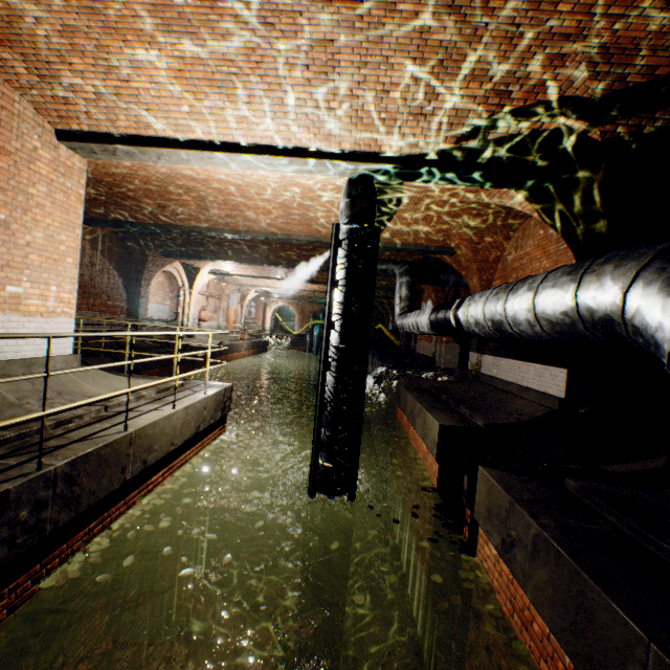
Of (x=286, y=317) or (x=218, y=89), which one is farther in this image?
(x=286, y=317)

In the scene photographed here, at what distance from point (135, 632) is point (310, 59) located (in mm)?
8400

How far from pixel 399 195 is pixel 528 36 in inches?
165

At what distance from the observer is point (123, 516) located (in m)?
4.57

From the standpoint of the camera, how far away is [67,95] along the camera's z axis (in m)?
4.82

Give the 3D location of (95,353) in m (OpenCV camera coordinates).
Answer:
(-8.29, 0.63, 11.61)

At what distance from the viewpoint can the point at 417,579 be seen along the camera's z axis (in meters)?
7.08

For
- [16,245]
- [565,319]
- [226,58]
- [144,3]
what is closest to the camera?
[565,319]

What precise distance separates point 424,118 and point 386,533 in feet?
19.0

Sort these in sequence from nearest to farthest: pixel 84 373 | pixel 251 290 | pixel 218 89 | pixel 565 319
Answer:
pixel 565 319 → pixel 218 89 → pixel 84 373 → pixel 251 290

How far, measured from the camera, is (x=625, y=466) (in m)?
4.14

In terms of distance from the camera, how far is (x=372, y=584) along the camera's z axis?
845cm

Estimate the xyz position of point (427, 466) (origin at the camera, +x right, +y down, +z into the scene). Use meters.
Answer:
(1.96, 2.77, 7.07)

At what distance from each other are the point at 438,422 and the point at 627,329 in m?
4.93

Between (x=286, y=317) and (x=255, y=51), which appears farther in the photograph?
(x=286, y=317)

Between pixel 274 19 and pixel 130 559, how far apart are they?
6087mm

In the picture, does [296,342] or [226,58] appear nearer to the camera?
[226,58]

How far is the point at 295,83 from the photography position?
168 inches

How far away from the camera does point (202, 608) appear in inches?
277

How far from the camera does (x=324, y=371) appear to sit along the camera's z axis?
5504 mm

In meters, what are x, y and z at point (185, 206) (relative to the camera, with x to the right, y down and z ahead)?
(-4.22, -3.62, 9.47)

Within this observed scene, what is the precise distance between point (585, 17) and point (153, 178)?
323 inches

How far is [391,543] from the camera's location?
370 inches
